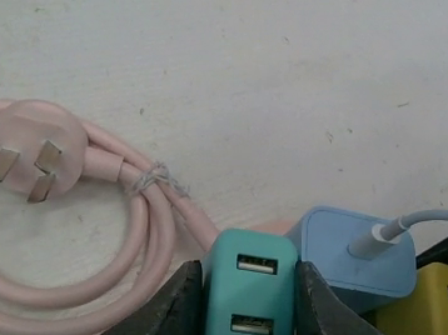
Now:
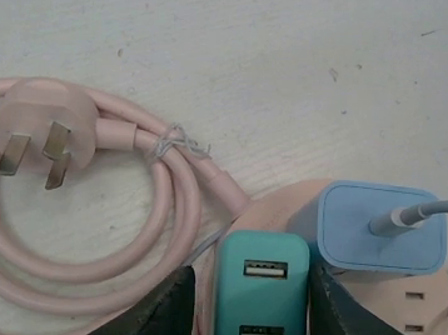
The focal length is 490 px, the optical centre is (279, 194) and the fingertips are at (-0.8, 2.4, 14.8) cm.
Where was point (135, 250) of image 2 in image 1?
[105, 279]
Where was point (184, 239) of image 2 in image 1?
[156, 270]
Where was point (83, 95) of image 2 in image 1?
[78, 123]
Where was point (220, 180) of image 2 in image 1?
[197, 218]
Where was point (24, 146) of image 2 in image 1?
[12, 161]
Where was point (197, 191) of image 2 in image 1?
[172, 228]
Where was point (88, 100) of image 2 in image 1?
[81, 129]
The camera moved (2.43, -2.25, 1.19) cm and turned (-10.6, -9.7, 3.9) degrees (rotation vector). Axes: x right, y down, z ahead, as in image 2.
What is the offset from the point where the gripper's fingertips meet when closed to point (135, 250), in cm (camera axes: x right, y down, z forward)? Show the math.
Match in image 1: (105, 279)
Lens distortion: small
Without the rotation = (105, 279) rotated by (10.6, 9.7, -3.9) degrees = (199, 194)
Parallax in x = 199 - 135 = 64 px
Pixels from centre = 199 - 279 = -80 px
Depth = (focal length * move right - pixels from centre * move ahead) / parallax = (490 * 2.43 - (-80) * 1.19) / 64 = (1190.7 - (-95.2)) / 64 = 1285.9 / 64 = 20.1 cm
Right of the camera = (x - centre x) * depth / focal length = (135 - 279) * 20.1 / 490 = -5.9 cm
Down from the camera = (y - centre y) * depth / focal length = (250 - 194) * 20.1 / 490 = 2.3 cm
Offset = (right, down, depth) - fingertips = (-5.9, 2.3, 20.1) - (-0.8, 2.4, 14.8) = (-5.1, -0.1, 5.3) cm
Would closing now pinch that exact spot? no
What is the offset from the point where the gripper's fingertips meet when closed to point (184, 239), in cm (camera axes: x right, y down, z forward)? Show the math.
Match in image 1: (156, 270)
Lens distortion: small
Without the rotation = (156, 270) rotated by (10.6, 9.7, -3.9) degrees = (245, 183)
Parallax in x = 245 - 184 = 61 px
Pixels from centre = 245 - 279 = -34 px
Depth = (focal length * move right - pixels from centre * move ahead) / parallax = (490 * 2.43 - (-34) * 1.19) / 61 = (1190.7 - (-40.46)) / 61 = 1231.16 / 61 = 20.2 cm
Right of the camera = (x - centre x) * depth / focal length = (184 - 279) * 20.2 / 490 = -3.9 cm
Down from the camera = (y - centre y) * depth / focal length = (239 - 194) * 20.2 / 490 = 1.9 cm
Offset = (right, down, depth) - fingertips = (-3.9, 1.9, 20.2) - (-0.8, 2.4, 14.8) = (-3.1, -0.5, 5.4) cm
Would closing now pinch that exact spot? no
